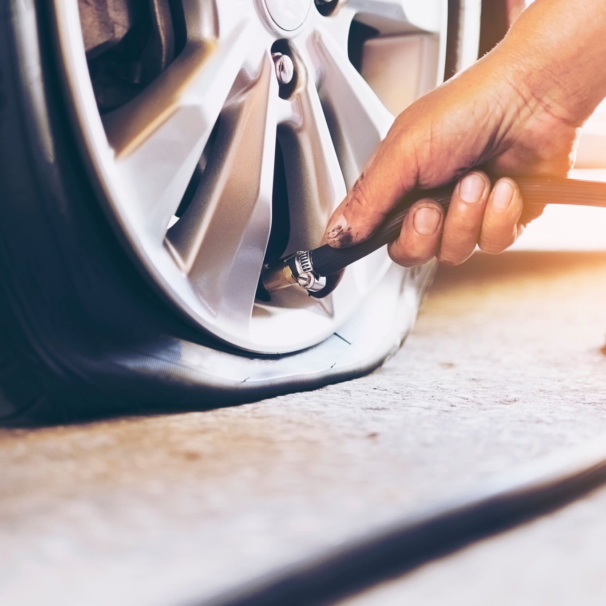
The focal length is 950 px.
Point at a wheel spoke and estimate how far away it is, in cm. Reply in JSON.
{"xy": [232, 204], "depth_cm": 56.0}
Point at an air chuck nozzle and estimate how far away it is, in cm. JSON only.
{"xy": [293, 274], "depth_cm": 59.7}
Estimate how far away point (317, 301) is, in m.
0.63
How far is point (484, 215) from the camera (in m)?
0.58
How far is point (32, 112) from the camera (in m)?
0.45
